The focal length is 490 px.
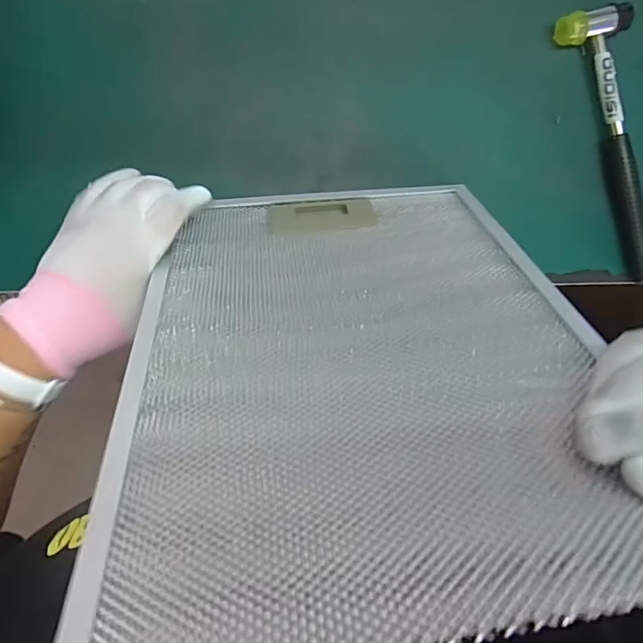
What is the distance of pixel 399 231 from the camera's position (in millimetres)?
379

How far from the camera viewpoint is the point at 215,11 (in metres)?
0.404

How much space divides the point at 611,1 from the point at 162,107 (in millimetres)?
412

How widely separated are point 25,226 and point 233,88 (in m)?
0.211

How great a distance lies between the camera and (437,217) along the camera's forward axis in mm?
385

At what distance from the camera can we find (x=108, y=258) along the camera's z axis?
32.8cm

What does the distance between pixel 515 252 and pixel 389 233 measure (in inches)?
3.71

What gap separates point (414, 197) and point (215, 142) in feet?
0.595

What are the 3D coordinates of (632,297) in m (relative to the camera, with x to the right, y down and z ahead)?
(0.690, -0.057, 1.088)

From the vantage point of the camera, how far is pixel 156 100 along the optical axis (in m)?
0.409

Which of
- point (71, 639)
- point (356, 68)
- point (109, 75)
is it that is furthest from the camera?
point (356, 68)

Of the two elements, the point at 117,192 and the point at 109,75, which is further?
the point at 109,75

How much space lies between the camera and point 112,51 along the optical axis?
1.286 ft

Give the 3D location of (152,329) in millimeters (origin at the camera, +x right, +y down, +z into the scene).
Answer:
(-101, 4, 295)

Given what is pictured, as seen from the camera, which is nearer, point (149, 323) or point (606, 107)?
point (149, 323)

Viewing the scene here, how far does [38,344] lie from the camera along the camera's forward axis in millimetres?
312

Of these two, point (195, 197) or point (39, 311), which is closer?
point (39, 311)

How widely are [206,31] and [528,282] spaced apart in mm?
333

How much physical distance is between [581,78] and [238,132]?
31.0 centimetres

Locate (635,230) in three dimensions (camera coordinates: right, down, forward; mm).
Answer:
(281, -83, 435)

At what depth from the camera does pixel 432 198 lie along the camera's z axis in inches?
16.10

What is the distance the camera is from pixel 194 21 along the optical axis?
1.322ft

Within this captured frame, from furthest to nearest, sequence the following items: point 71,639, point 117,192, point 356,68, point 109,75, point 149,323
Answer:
1. point 356,68
2. point 109,75
3. point 117,192
4. point 149,323
5. point 71,639
